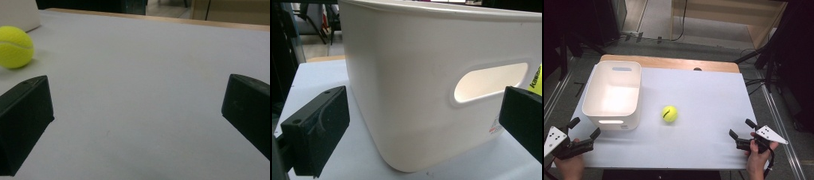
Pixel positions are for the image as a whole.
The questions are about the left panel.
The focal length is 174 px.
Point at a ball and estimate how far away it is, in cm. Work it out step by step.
Pixel: (9, 47)
Edge pixels: (9, 25), (9, 68)
Apparent size = 68 - 25 = 43 px
True size ≈ 6.5 cm
Distance from the camera = focal length × true size / apparent size = 174 × 6.5 / 43 = 26.3 cm
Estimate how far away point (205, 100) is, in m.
0.19
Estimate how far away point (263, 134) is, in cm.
6.9
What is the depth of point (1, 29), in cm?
25.5
